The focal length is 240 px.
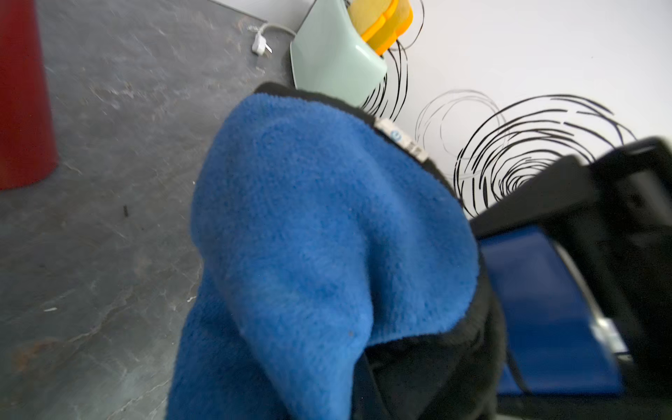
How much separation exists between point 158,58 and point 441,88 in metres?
0.567

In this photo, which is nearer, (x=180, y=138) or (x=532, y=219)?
(x=532, y=219)

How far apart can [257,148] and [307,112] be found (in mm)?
21

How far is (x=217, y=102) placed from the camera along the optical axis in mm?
354

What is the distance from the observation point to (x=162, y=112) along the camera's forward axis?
0.288m

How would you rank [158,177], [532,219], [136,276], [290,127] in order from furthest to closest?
[158,177]
[136,276]
[532,219]
[290,127]

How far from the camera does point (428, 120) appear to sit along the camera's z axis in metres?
0.605

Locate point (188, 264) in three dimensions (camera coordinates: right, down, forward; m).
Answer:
(-0.146, 0.049, 0.235)

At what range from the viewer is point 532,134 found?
0.505m

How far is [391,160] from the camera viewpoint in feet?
0.269

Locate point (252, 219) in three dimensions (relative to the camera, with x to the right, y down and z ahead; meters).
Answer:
(-0.022, 0.002, 0.063)

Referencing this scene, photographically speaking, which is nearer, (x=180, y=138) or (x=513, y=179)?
(x=180, y=138)

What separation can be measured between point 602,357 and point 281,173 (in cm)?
11.9

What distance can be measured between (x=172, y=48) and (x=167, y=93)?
8.9cm

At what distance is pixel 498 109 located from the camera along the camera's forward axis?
0.522 m

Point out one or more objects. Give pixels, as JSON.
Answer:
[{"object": "thermos", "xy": [22, 98]}, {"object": "cloth", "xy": [327, 236]}]

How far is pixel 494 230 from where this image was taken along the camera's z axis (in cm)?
10.5

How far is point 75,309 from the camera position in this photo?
0.174 meters
